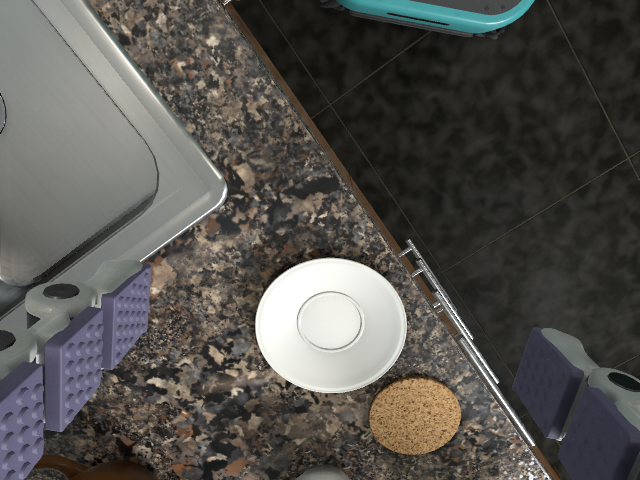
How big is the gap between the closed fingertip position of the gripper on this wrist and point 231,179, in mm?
323

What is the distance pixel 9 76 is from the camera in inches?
23.01

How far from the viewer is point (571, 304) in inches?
57.76

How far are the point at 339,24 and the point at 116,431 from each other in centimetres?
108.5

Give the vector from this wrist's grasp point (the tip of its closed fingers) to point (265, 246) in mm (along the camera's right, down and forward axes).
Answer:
(-59, -21, 319)

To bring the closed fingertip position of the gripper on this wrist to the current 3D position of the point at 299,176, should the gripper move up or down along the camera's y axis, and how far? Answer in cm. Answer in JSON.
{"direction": "up", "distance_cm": 8.6}

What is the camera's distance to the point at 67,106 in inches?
23.39

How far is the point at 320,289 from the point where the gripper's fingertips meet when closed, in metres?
0.324

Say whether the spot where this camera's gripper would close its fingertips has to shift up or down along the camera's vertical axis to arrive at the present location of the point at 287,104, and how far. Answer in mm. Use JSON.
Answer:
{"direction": "up", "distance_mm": 148}

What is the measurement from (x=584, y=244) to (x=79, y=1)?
1427mm

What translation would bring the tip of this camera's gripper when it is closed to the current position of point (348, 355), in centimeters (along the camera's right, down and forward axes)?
(2.4, 9.2, 34.4)

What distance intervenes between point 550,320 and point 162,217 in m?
1.376

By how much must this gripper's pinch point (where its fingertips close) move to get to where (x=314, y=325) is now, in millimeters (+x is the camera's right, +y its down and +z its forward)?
(-11, 60, 337)

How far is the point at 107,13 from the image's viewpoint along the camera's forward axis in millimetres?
405

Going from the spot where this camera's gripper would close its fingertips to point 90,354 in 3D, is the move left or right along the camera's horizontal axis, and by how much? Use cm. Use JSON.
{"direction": "left", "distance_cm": 5.9}

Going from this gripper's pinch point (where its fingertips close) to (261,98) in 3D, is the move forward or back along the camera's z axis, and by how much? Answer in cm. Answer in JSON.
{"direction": "forward", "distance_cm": 27.6}

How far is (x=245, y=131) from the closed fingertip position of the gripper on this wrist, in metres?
0.321

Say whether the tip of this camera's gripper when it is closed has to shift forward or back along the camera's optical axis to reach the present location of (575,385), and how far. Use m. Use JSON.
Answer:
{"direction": "back", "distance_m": 0.023}

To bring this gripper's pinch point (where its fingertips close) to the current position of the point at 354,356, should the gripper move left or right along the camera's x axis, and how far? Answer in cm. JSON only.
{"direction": "right", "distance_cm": 3.0}

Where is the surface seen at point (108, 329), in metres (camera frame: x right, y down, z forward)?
(-0.054, 0.023, 0.122)
